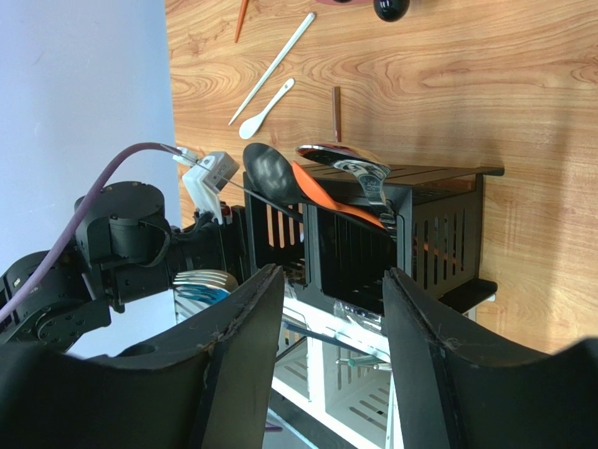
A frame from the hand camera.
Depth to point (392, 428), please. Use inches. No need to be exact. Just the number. 11
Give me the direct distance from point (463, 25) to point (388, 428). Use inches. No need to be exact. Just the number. 13
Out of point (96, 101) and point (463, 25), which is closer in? point (463, 25)
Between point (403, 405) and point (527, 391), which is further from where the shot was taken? point (403, 405)
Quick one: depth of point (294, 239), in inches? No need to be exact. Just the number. 16
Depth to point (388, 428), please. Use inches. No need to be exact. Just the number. 12
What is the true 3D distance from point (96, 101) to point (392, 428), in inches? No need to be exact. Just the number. 29
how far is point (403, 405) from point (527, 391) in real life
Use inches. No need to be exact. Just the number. 3
